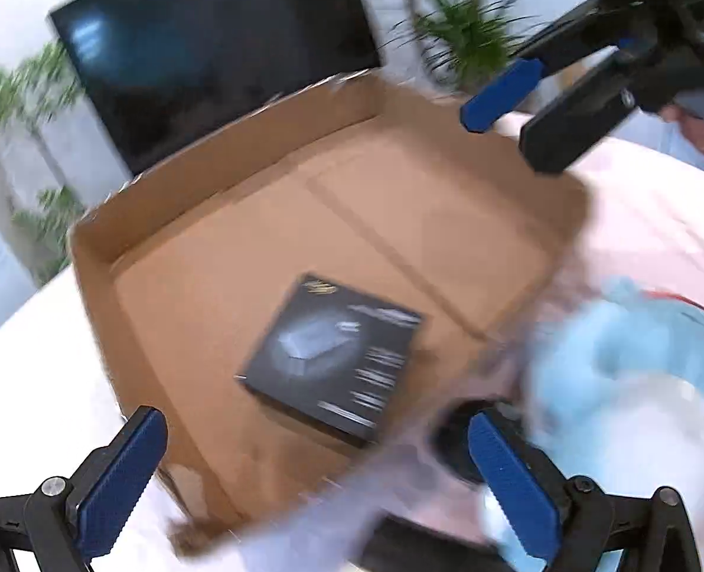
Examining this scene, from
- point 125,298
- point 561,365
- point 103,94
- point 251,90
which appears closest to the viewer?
point 561,365

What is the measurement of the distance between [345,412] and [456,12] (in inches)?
55.53

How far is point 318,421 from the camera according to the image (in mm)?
218

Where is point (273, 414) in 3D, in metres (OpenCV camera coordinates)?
(-0.057, 0.096, 0.254)

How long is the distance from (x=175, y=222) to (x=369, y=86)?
307 mm

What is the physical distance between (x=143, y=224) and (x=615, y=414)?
43.7 centimetres

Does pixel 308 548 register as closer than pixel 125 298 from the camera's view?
Yes

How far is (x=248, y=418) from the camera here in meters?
0.252

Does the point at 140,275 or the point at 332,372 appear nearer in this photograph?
the point at 332,372

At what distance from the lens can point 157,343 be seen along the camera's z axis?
0.942ft

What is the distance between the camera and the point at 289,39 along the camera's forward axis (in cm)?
99.0

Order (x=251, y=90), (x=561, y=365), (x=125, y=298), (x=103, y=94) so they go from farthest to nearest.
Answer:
1. (x=251, y=90)
2. (x=103, y=94)
3. (x=125, y=298)
4. (x=561, y=365)

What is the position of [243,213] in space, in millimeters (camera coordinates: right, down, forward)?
(-116, -79, 375)

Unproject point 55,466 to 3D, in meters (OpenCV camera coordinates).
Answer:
(-0.336, 0.208, 0.273)

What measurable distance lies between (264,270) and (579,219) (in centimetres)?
30.6

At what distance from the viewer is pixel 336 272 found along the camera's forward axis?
12.83 inches

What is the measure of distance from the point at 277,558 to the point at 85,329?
1.525 feet

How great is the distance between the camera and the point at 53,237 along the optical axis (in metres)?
0.858

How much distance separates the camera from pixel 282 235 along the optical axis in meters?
0.354

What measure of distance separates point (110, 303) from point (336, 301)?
216mm

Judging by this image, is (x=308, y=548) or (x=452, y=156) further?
(x=452, y=156)

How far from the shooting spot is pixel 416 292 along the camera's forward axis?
1.015 ft

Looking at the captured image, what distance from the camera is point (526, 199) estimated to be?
353mm
